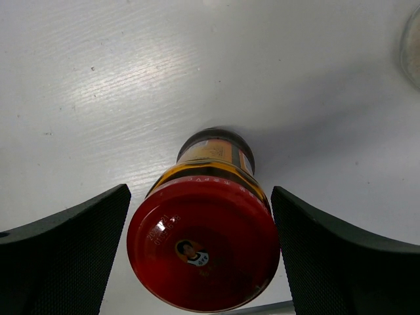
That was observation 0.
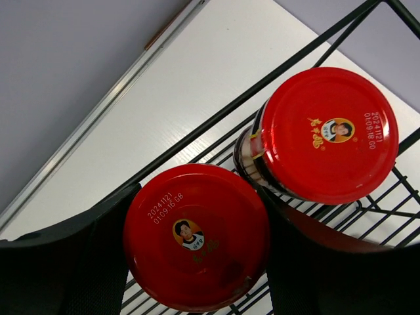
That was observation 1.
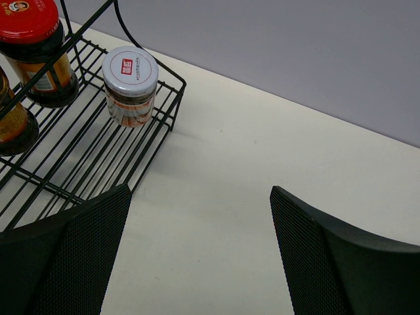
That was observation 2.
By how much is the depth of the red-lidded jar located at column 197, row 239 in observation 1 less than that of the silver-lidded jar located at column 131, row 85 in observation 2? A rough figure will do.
17 cm.
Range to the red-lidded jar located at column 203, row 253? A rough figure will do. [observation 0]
10 cm.
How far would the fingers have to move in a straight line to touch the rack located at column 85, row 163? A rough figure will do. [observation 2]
38 cm.
